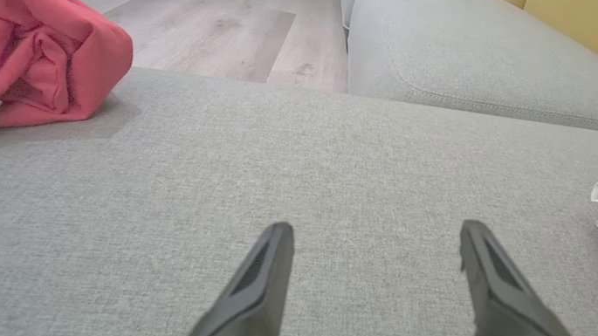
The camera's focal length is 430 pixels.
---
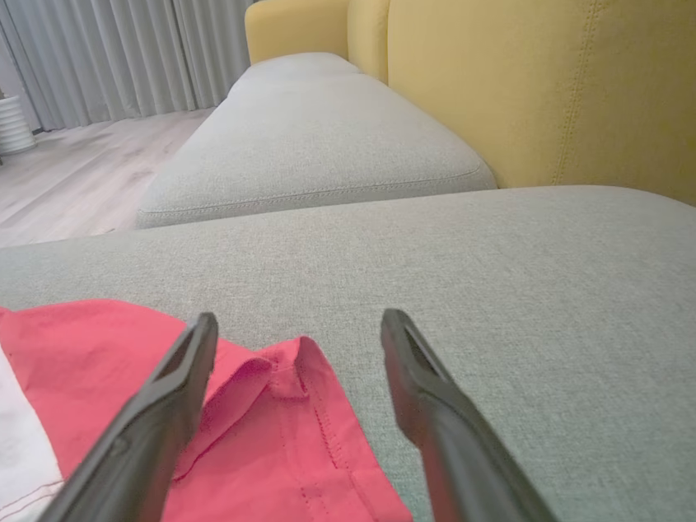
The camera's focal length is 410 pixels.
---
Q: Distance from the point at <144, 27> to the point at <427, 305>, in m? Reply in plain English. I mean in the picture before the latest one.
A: It comes to 1.840 m.
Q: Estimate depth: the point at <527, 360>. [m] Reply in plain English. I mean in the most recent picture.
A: Maybe 0.214 m.
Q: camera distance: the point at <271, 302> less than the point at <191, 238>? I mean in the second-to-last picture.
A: Yes.
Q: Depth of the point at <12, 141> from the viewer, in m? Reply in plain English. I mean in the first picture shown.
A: Maybe 0.308 m.
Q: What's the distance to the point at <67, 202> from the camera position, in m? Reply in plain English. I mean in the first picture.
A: Approximately 0.253 m.
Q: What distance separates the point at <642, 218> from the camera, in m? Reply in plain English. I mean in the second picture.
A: 0.365 m from the camera.
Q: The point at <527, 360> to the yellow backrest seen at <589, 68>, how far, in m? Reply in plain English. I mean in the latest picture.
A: Around 0.427 m, point to point.
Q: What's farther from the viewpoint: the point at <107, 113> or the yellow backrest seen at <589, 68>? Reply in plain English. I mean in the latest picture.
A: It would be the point at <107, 113>.
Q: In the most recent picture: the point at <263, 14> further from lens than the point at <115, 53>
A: No.
